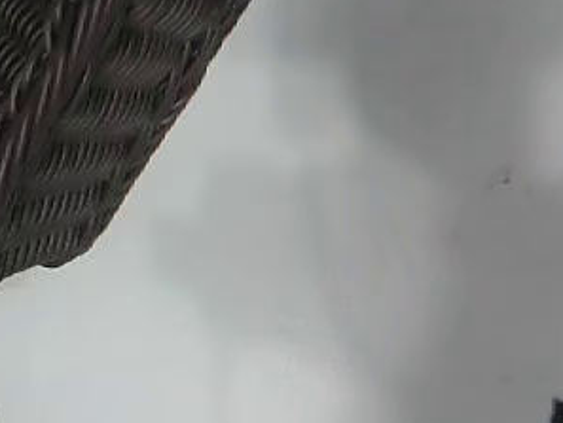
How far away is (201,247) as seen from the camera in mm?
323

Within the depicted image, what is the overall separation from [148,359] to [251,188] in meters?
0.07

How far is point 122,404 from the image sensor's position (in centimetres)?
33.5

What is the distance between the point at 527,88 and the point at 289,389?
11.5 cm

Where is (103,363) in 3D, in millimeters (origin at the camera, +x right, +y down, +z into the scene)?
(-62, 53, 341)

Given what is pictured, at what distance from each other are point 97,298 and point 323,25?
12.4cm

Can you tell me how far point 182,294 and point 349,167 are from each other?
7.3 cm

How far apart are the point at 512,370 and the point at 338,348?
53 mm

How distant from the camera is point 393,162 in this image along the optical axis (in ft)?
0.95

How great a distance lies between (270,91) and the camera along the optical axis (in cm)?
31.1

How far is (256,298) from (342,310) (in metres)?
0.03

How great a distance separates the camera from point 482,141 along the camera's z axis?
0.907 ft

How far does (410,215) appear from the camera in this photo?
0.29 m

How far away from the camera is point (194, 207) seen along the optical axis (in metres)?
0.32

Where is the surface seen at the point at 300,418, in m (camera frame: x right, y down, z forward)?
(0.006, 0.064, 0.301)

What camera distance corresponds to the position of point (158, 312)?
0.33 meters

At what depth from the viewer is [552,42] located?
269 millimetres

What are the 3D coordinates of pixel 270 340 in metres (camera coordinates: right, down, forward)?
(-0.004, 0.041, 0.308)
